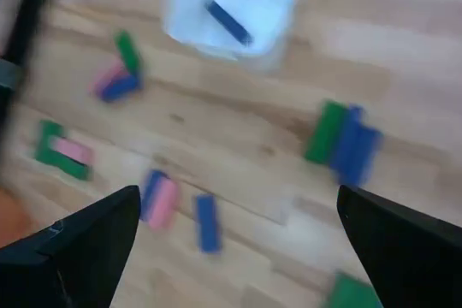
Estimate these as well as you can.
Operator: Which is farther from the fingertips of the gripper in this image, the green block at (322, 141) or the pink bar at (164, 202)?
Robot: the pink bar
Operator: in the image, relative to the blue block at (206, 205), is the green block at (322, 141) left or right?
Robot: right
Operator: Tell me whether the blue block at (206, 205) needs to go down or up in the image to reach the green block at (322, 141).
Robot: up
